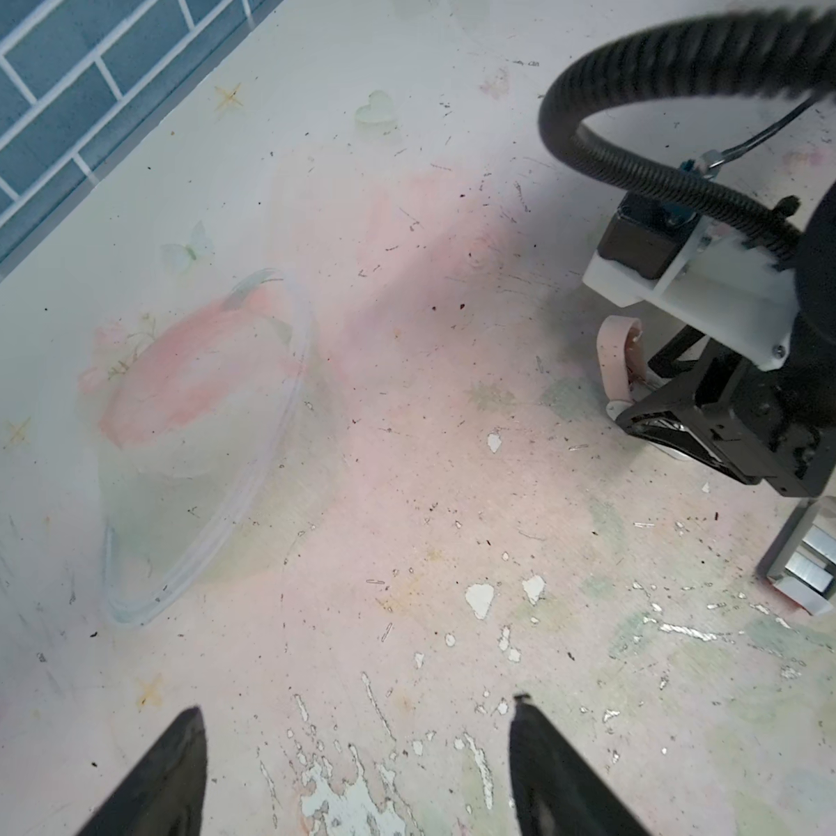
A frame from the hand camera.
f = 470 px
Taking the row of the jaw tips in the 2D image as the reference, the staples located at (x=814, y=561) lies above it.
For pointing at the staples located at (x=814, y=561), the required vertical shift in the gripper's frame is down.
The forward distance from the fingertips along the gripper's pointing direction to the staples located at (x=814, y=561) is 16.7cm.
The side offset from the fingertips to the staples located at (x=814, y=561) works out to 28.8cm right.
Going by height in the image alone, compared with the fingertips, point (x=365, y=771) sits lower.
